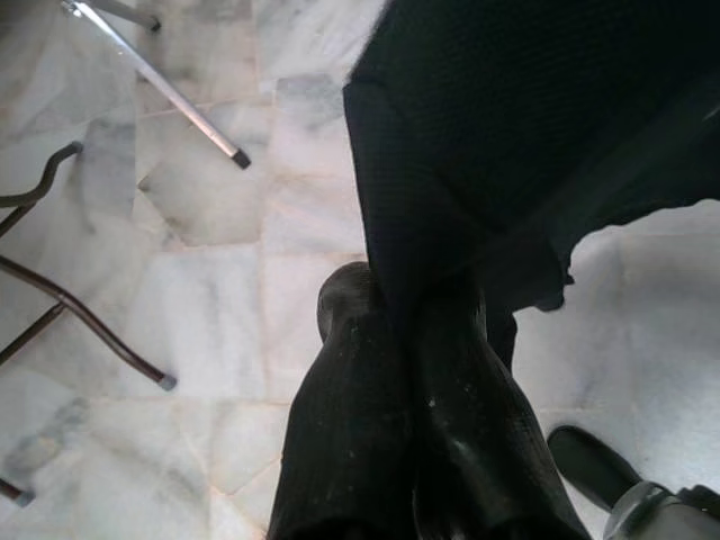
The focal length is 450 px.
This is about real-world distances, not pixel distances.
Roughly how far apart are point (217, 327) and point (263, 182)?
0.899 feet

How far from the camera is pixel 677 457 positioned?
55.0 centimetres

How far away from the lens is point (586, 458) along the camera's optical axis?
0.563m

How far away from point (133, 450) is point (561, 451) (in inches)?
28.37

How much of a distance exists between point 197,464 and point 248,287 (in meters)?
0.313

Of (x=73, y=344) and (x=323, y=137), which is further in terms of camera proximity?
(x=73, y=344)

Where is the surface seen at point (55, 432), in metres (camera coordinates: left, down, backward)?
(0.605, 0.312, -0.882)

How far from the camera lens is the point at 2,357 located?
74.7 cm

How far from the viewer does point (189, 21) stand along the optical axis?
3.136 feet

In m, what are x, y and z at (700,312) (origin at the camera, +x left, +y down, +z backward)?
(-0.427, 0.048, -0.570)

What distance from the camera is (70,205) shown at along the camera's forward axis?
0.968m

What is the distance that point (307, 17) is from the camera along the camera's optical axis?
2.818ft

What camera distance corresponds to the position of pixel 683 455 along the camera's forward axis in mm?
549

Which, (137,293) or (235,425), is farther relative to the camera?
(137,293)

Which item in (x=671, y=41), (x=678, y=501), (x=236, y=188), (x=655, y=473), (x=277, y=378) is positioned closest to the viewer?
(x=671, y=41)

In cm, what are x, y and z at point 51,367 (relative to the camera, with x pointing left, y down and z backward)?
(63.4, 19.0, -91.0)

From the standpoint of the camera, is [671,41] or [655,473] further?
[655,473]

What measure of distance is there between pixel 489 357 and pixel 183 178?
3.008 ft

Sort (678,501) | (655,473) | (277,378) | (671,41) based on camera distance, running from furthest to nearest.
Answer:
(277,378), (655,473), (678,501), (671,41)

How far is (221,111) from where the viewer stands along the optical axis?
0.884 m

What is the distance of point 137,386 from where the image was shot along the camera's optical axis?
0.835 metres

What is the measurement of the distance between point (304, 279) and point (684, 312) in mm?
544

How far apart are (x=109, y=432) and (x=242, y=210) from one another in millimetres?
484
